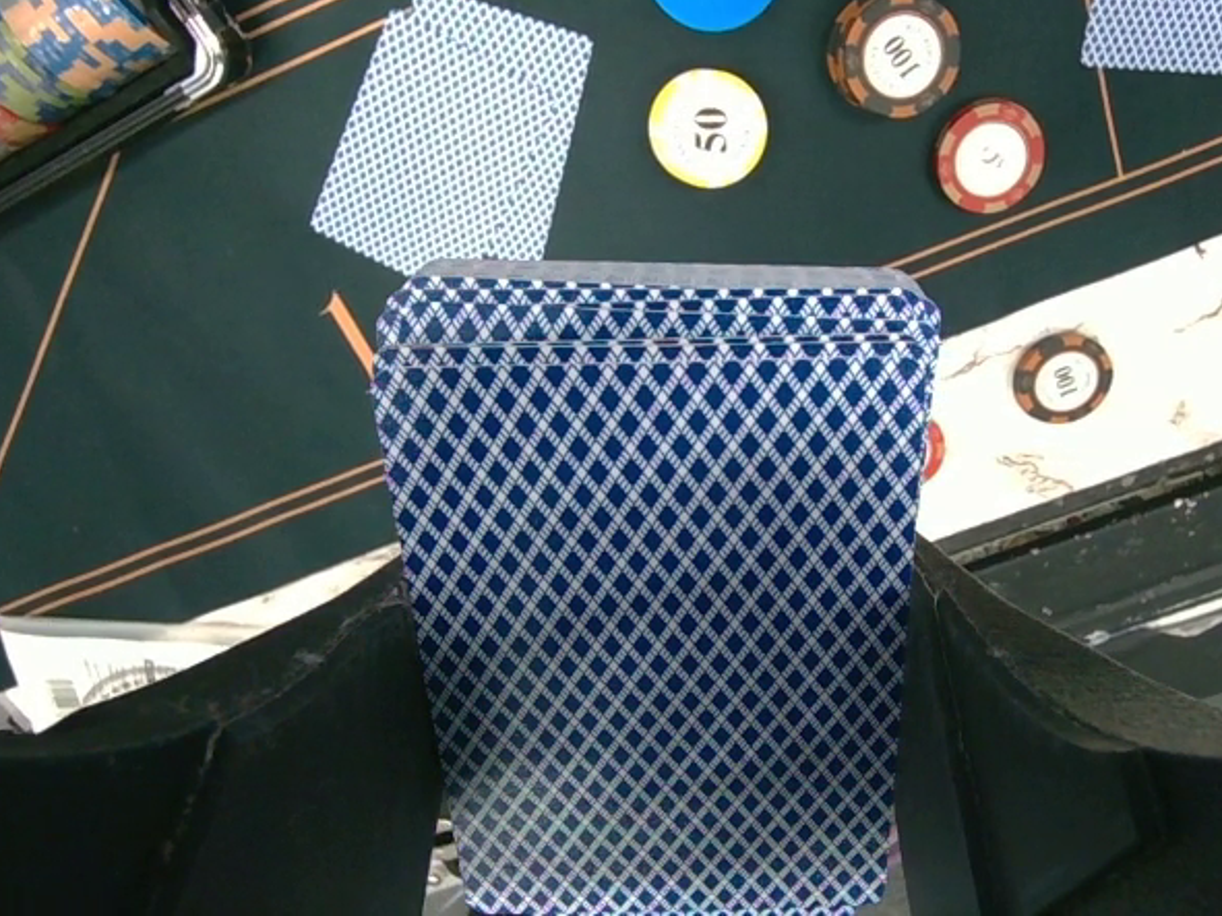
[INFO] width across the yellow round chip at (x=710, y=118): 4.1 cm
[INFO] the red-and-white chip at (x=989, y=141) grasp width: 4.1 cm
